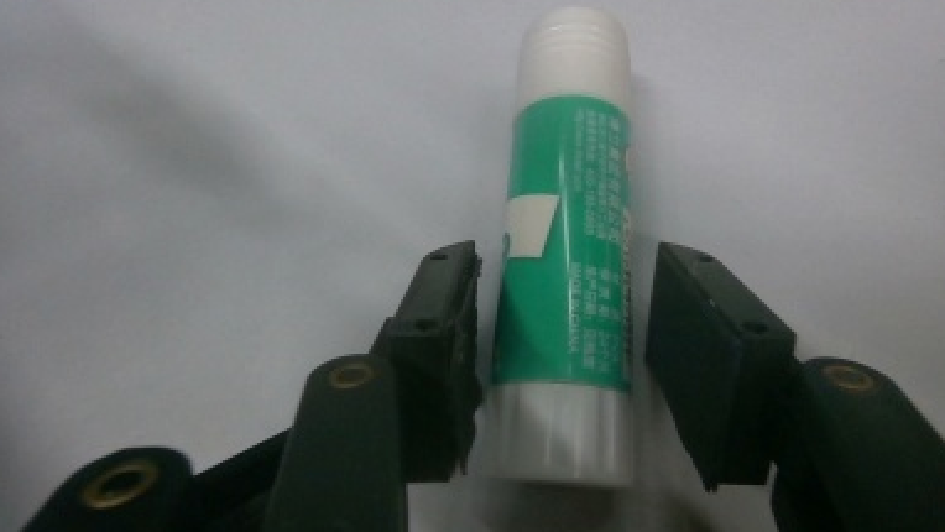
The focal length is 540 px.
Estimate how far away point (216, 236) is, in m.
0.132
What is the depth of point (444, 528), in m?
0.100
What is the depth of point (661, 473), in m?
0.100
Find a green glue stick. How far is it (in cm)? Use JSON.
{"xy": [557, 399], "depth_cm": 8.4}
